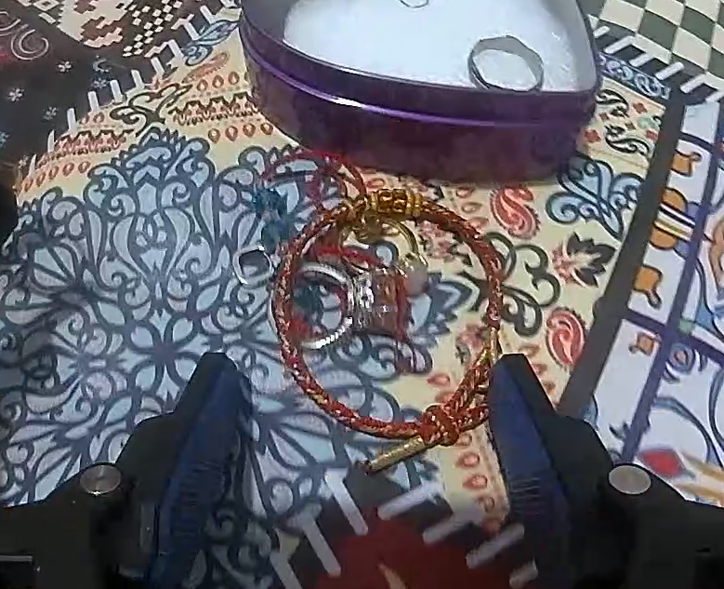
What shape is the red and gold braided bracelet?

The bracelet forms a roughly round loop.

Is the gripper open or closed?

It is open.

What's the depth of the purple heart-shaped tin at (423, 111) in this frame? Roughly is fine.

13 centimetres

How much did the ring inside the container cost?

The photo can't tell.

